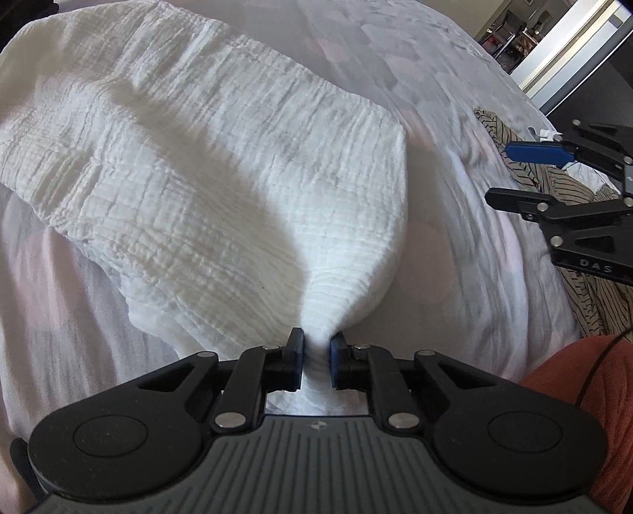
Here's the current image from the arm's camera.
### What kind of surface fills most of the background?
A pale, wrinkled sheet with round spots

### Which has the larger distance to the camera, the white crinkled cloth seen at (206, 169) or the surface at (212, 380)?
the white crinkled cloth seen at (206, 169)

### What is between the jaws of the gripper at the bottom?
A white crinkled cloth is pinched between the jaws.

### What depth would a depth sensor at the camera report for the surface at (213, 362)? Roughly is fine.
0.09 metres

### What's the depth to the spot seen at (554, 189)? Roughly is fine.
0.40 metres

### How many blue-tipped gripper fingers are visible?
There is one blue-tipped gripper finger.

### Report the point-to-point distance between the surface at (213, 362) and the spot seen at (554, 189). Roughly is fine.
0.59 metres

